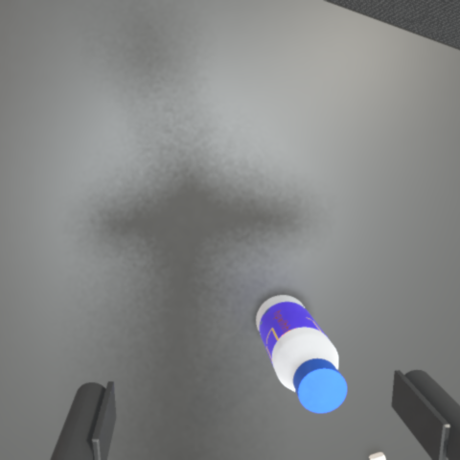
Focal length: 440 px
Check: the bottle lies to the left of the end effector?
no

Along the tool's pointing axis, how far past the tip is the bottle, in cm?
12 cm

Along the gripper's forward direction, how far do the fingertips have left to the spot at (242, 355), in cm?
20 cm

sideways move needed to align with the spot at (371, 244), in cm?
13 cm right

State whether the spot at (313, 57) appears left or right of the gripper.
right

